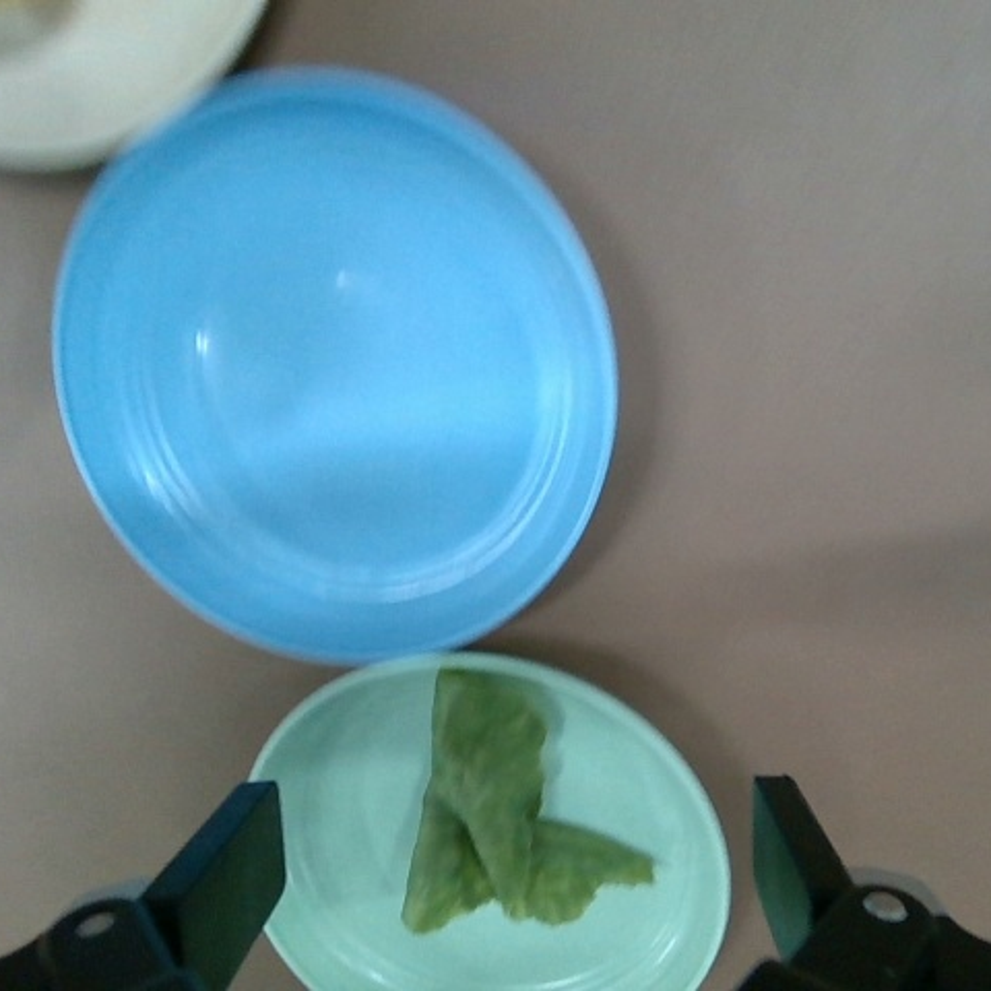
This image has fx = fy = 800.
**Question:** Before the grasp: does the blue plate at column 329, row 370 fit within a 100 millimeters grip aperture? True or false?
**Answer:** false

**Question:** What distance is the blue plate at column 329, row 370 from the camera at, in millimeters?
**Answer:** 288 millimeters

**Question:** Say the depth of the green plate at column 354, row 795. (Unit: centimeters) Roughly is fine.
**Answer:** 33 centimeters

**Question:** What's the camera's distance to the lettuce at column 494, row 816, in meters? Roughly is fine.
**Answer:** 0.30 meters

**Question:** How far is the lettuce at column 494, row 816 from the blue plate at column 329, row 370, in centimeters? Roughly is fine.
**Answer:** 18 centimeters

